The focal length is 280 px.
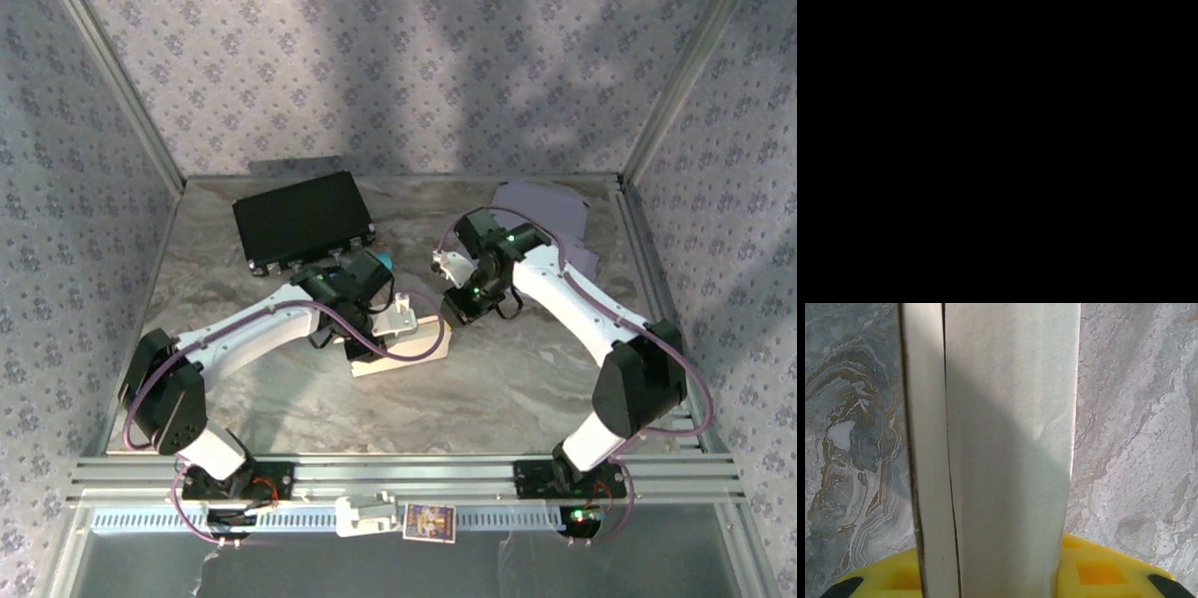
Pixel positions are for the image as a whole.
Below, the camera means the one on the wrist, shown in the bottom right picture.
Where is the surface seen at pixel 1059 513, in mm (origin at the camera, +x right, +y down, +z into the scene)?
(13, 14, 63)

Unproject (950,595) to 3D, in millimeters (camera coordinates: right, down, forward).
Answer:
(-11, 32, 63)

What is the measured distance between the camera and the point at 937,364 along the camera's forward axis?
5.4cm

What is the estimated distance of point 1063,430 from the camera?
0.059 m

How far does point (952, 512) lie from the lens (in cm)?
6.2

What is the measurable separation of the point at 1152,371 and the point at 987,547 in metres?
0.174

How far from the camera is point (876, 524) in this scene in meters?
0.205

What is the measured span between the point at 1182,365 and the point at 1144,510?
101 millimetres

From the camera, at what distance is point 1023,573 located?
0.065 m

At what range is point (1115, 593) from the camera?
5.8 centimetres

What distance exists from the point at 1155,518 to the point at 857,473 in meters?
0.213

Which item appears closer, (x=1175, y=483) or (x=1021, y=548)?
(x=1021, y=548)

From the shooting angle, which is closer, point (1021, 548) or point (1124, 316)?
point (1021, 548)

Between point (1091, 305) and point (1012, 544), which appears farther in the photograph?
point (1091, 305)

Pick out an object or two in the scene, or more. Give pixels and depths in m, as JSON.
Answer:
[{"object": "paper box", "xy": [1010, 412], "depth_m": 0.058}]

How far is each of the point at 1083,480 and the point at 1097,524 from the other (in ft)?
0.112

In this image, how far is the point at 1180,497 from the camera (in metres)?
0.198

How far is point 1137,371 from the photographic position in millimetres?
184
